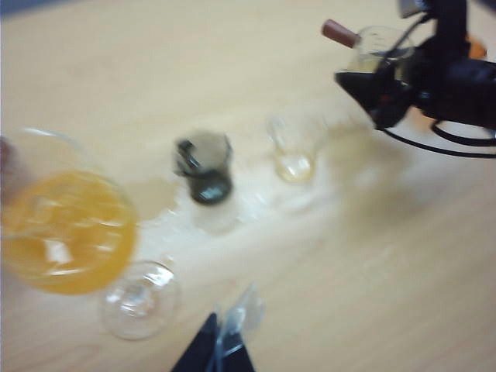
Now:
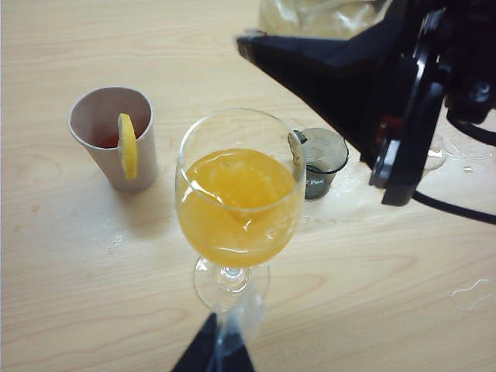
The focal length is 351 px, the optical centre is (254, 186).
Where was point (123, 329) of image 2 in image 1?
out of view
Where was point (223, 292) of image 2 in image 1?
[130, 318]
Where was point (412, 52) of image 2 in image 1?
moved
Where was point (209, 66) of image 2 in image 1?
[107, 96]
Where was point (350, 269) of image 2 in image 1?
[261, 265]
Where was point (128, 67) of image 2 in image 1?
[25, 115]
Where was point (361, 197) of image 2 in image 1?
[267, 191]
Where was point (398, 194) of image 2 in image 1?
moved
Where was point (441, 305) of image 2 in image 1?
[354, 281]
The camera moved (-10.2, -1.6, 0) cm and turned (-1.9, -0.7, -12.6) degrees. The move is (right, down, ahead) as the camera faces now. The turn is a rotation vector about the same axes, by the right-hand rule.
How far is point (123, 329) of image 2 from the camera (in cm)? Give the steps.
Same point in image 1: out of view, so can't triangulate
Estimated depth ≈ 31.2 cm
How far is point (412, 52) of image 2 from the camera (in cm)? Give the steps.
Same point in image 1: it moved, so can't triangulate
Estimated depth ≈ 13.7 cm
